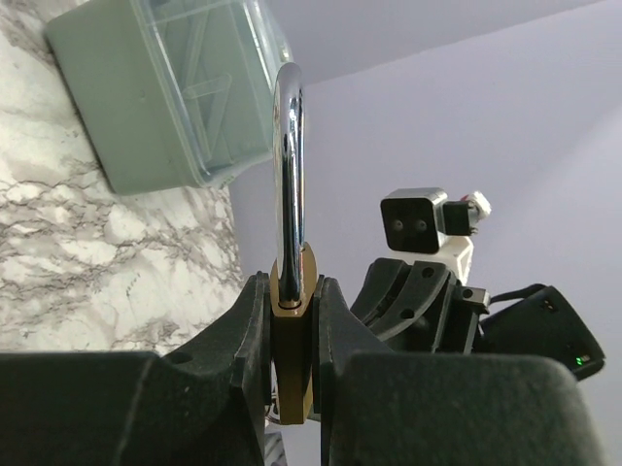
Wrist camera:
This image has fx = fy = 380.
1. What's the depth to the padlock near x=292, y=349? Report lengths in m. Digits only.
0.115
2. Please report the distance between the lens and pixel x=101, y=166. Report lengths in m. Digits only.
0.426
3. What distance is pixel x=156, y=333 from the camera at? Report lengths in m. Digits only.
0.455
4. Which lies at the greater depth: pixel x=193, y=78 or pixel x=182, y=285?
pixel x=182, y=285
5. Does the camera see pixel x=362, y=91 at a greater distance than pixel x=456, y=322? True or false?
True
6. Next, the distance between the padlock near x=292, y=349 and pixel x=456, y=322. Report lengths in m. Digits only.
0.146
7. What is the depth value of pixel x=468, y=321? Report lengths in m. Digits only.
0.222
